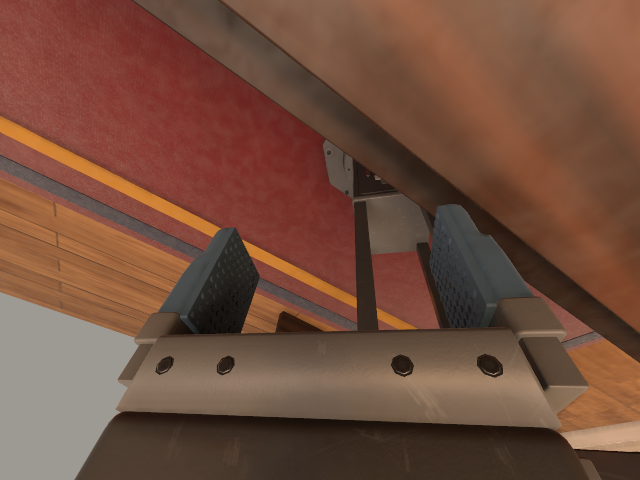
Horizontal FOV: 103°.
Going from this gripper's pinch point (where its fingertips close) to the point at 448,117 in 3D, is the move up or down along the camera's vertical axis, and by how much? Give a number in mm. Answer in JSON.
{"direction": "up", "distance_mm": 76}

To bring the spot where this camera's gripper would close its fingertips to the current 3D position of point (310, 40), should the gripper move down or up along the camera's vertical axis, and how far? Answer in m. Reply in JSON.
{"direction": "up", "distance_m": 0.108}

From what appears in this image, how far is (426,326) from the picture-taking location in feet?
5.214

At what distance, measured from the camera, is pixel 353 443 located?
0.047 m

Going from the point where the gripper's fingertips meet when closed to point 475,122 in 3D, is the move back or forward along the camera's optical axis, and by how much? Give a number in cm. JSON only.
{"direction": "forward", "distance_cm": 2.0}

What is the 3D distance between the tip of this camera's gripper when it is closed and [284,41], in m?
0.112

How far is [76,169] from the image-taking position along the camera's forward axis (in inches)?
42.04

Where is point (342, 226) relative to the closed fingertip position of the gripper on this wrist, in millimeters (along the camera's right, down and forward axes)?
(94, -64, 1019)

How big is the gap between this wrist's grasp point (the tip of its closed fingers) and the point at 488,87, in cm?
12.2

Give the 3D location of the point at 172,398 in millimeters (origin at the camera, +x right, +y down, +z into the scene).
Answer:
(-35, 38, 61)

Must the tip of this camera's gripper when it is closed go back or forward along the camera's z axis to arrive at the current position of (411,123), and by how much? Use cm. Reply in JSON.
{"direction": "forward", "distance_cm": 2.3}

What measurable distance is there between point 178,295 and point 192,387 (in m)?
0.044

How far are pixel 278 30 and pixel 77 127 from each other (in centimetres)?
126.3

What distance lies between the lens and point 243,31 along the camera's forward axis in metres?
0.197

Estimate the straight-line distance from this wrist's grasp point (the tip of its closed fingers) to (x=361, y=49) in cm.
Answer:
10.5

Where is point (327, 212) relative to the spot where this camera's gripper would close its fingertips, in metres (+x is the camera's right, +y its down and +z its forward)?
(0.025, -0.123, 0.977)

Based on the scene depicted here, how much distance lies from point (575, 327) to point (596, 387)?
1.014 meters

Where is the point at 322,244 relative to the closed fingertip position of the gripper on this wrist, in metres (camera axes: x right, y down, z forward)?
(0.004, 0.019, 1.098)

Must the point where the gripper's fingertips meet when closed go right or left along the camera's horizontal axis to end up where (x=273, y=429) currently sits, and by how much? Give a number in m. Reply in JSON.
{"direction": "left", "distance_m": 0.017}

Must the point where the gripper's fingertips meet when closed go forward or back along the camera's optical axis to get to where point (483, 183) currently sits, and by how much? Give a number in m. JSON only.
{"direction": "forward", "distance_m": 0.044}
